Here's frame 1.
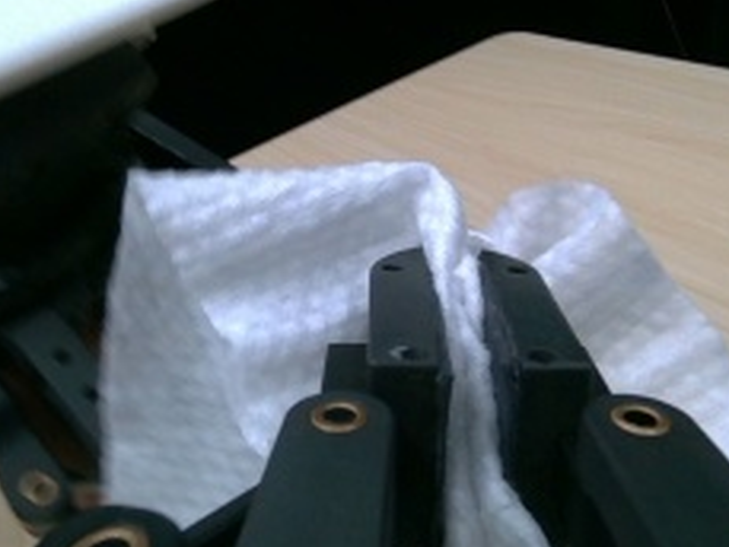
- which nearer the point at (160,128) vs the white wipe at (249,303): The white wipe at (249,303).
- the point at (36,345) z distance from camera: 13.8 centimeters.
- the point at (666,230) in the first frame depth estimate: 35.2 centimeters.
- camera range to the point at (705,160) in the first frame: 39.6 centimeters.
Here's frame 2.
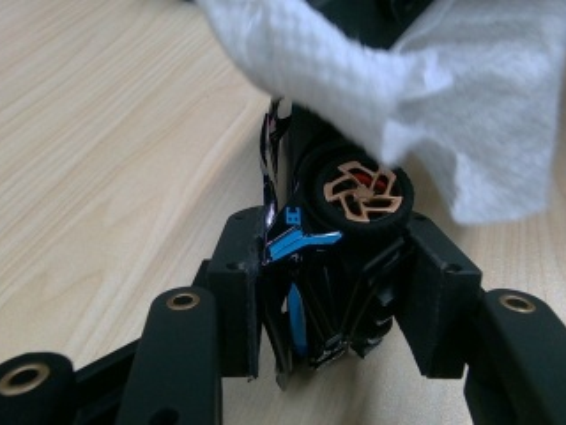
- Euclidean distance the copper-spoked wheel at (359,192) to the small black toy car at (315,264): 1.9 centimeters.
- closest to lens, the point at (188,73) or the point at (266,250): The point at (266,250).
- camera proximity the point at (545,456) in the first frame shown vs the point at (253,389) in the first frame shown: The point at (545,456) in the first frame shown.
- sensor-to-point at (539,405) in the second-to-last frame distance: 7.7 centimeters.
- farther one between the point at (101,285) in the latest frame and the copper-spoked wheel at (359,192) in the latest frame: The point at (101,285) in the latest frame.
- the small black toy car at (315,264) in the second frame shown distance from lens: 8.4 centimeters.
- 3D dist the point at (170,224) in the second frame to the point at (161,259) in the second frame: 1.7 centimeters.
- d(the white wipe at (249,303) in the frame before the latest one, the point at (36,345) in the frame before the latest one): 4.8 centimeters.
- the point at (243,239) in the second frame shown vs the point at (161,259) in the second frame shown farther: The point at (161,259) in the second frame shown.
